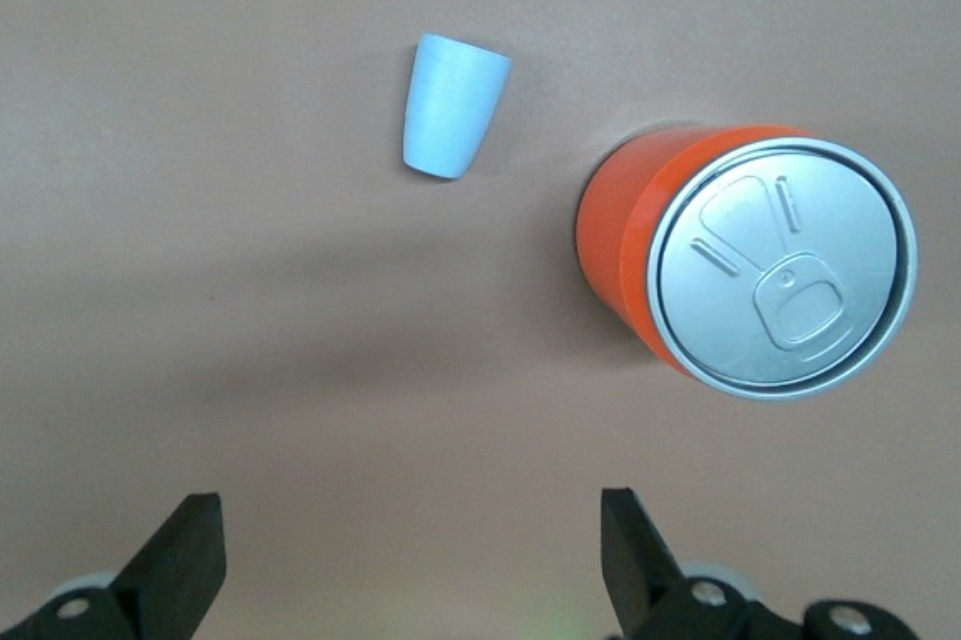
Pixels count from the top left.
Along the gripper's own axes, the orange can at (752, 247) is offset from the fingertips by nineteen centimetres to the right, four centimetres up and twenty-three centimetres forward.
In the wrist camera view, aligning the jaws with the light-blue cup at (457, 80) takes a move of two centimetres to the right and sixteen centimetres up.
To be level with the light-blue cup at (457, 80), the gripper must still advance thirty-six centimetres.
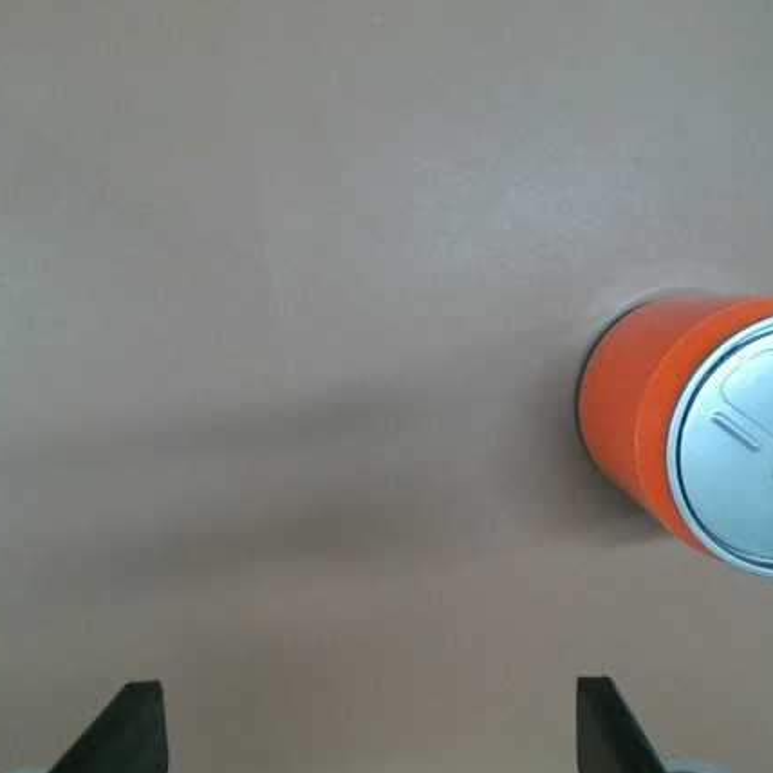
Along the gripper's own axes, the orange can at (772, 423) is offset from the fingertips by twenty-two centimetres to the right, four centimetres up and twenty-five centimetres forward.
